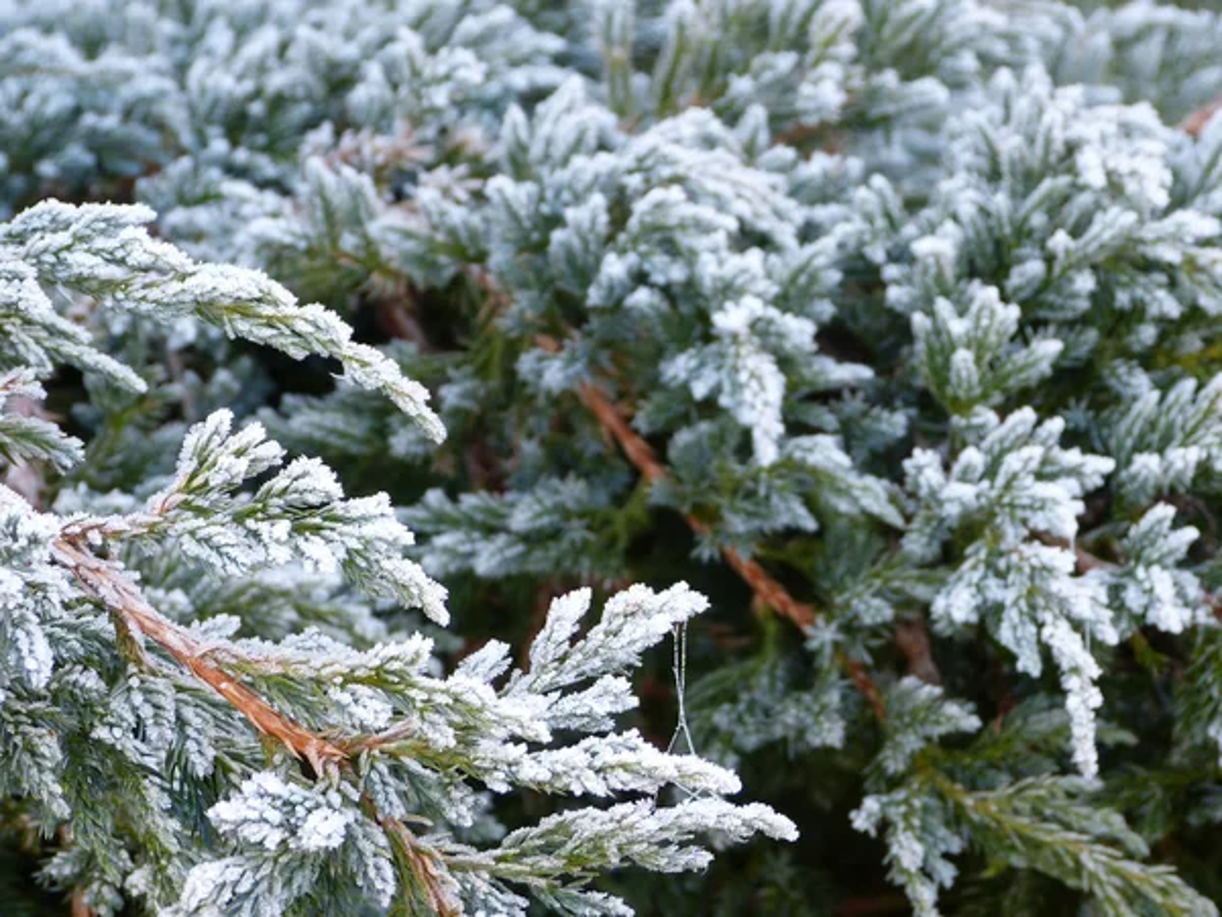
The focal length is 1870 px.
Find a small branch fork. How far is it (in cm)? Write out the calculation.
Pixel: (243, 697)
Edges: (60, 538), (455, 909)
Span in pixels = √((455 - 60)² + (909 - 538)²) = 542 px
Real span ≈ 12.8 cm
Depth = focal length · real span / span in pixels = 1870 · 12.8 / 542 = 44.2 cm
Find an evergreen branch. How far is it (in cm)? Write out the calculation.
Pixel: (728, 553)
Edges: (552, 345), (882, 716)
Span in pixels = √((882 - 552)² + (716 - 345)²) = 497 px
Real span ≈ 16.4 cm
Depth = focal length · real span / span in pixels = 1870 · 16.4 / 497 = 61.7 cm
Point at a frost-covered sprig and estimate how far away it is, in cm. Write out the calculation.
Pixel: (1017, 561)
Edges: (980, 443), (1094, 769)
Span in pixels = √((1094 - 980)² + (769 - 443)²) = 345 px
Real span ≈ 10.2 cm
Depth = focal length · real span / span in pixels = 1870 · 10.2 / 345 = 55.3 cm
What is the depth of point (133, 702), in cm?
44.0
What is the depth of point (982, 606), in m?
0.56
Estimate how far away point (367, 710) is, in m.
0.43
